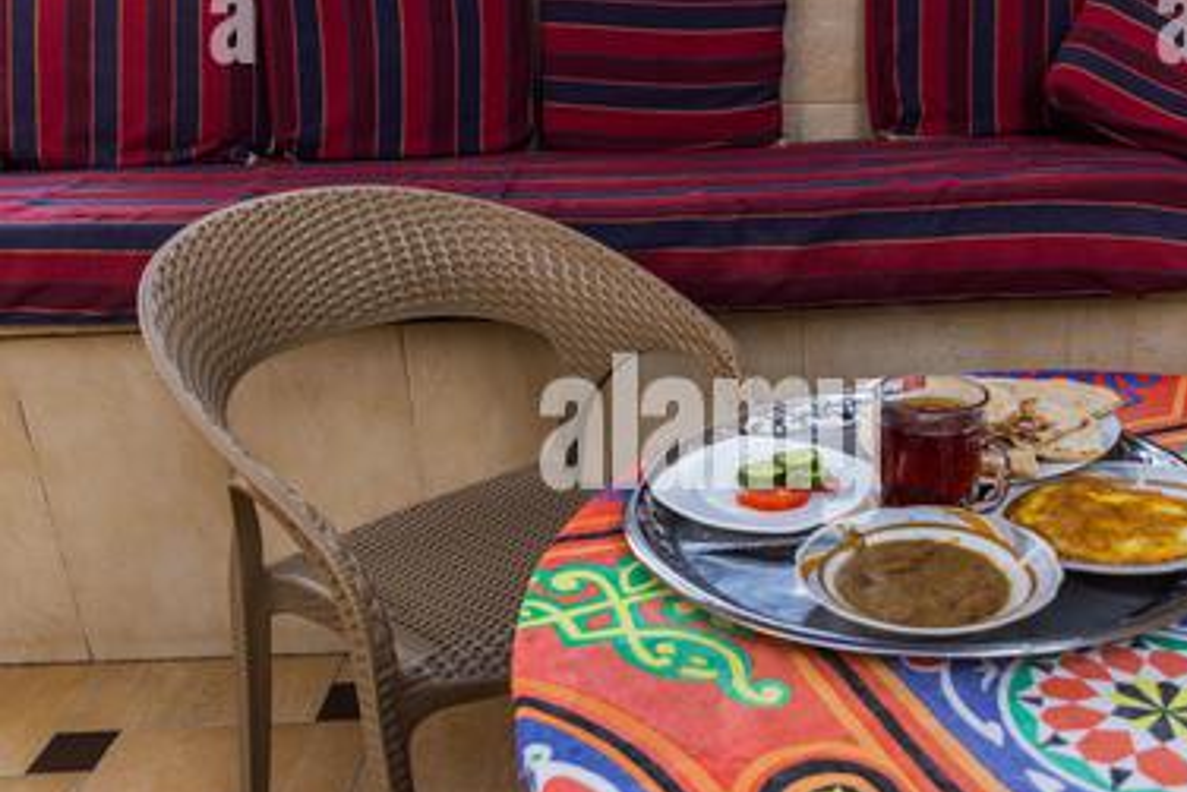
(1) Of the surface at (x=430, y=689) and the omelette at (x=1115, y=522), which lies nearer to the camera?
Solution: the omelette at (x=1115, y=522)
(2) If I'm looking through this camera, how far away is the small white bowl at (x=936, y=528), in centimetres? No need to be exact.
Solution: 128 cm
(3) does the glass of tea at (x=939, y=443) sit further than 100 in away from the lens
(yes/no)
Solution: no
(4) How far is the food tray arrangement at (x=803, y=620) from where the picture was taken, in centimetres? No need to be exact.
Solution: 121 cm
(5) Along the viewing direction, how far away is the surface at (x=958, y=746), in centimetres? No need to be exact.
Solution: 111 cm
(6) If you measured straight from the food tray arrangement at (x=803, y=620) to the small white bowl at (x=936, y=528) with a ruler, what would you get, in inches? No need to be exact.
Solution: 5 in
